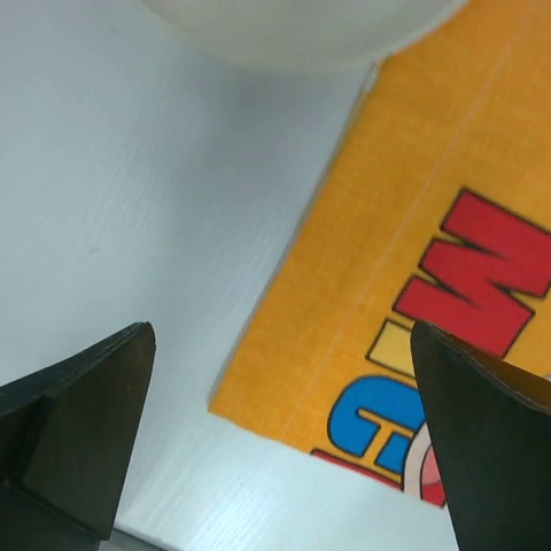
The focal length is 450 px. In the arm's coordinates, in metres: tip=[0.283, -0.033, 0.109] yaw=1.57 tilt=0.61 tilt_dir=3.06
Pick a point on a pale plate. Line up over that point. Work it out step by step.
Pale plate: pixel (295, 23)
Going straight down, the gripper lands at: (273, 266)
Error right in the image ≈ 0.011 m
Error up in the image ≈ 0.117 m
Image right, in the arm's axes = (cos(yaw), sin(yaw)) = (cos(1.57), sin(1.57)) = (0.001, 1.000)
Image up, in the arm's axes = (-sin(yaw), cos(yaw)) = (-1.000, 0.001)
Move = error right × image right + error up × image up = 0.011 × (0.001, 1.000) + 0.117 × (-1.000, 0.001) = (-0.117, 0.011) m
New position = tip + move = (0.283, -0.033) + (-0.117, 0.011) = (0.166, -0.022) m
Length of the move = √((-0.117)² + 0.011²) = 0.118 m
Lined up already (within 0.02 m)? 0.118 ≥ 0.02, so no
